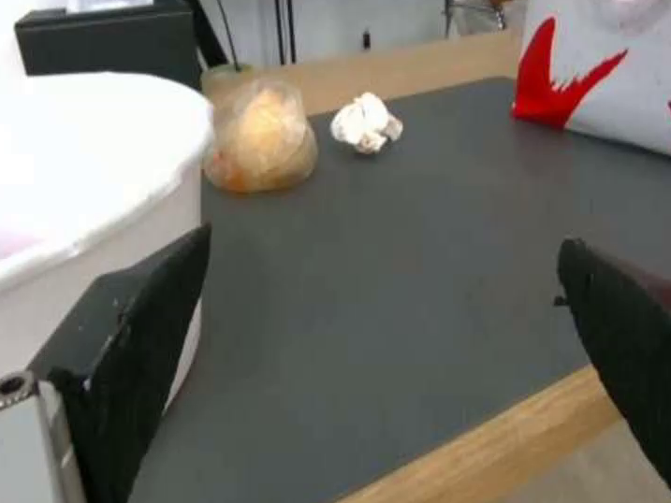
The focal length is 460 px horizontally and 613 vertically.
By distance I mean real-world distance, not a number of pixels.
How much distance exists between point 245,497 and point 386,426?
0.211 ft

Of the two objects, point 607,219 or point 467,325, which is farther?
point 607,219

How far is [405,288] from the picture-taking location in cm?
27.8

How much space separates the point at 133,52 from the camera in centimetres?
58.4

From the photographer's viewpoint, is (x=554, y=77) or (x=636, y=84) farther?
(x=554, y=77)

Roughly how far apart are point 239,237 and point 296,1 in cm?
333.9

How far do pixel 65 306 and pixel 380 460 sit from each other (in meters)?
0.125

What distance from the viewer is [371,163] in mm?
422

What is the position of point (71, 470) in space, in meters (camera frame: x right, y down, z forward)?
(-0.042, 0.026, 0.073)

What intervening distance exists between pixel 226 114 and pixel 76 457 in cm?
33.9

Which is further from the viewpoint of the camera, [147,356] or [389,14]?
[389,14]

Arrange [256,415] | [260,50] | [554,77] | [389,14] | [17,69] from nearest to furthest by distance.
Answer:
[256,415]
[554,77]
[17,69]
[260,50]
[389,14]

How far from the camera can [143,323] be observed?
0.301 feet

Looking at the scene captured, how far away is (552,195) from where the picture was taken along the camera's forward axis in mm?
359

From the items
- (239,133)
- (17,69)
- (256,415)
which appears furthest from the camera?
(17,69)

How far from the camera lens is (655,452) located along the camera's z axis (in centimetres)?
8.9

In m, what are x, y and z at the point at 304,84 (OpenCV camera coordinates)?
(-0.045, -0.183, 0.666)

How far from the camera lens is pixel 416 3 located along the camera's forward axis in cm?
378.5

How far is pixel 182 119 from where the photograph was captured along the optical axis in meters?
0.247

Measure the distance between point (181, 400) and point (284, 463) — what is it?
0.061 metres

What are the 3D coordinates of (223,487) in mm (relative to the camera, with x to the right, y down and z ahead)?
(-45, 72, 185)

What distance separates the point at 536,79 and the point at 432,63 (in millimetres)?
285

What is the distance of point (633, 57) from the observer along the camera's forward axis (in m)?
0.370
